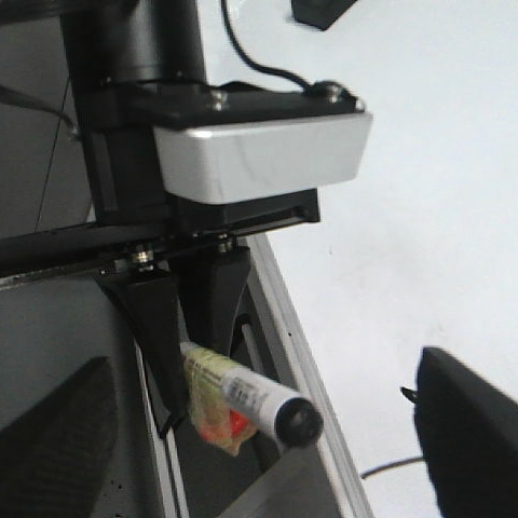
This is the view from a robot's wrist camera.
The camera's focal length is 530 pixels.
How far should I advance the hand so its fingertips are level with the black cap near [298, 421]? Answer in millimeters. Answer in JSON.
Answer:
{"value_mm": 40}
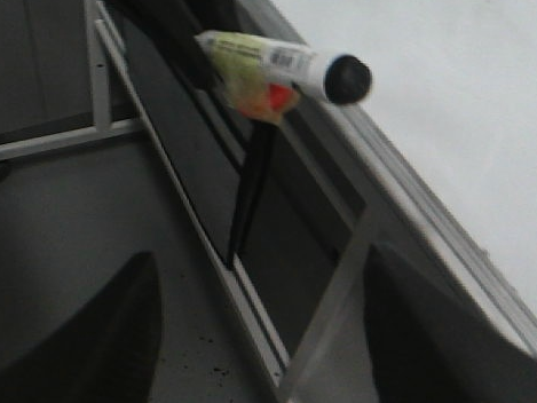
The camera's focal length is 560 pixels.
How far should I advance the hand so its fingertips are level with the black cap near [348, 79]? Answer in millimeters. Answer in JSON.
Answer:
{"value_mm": 79}
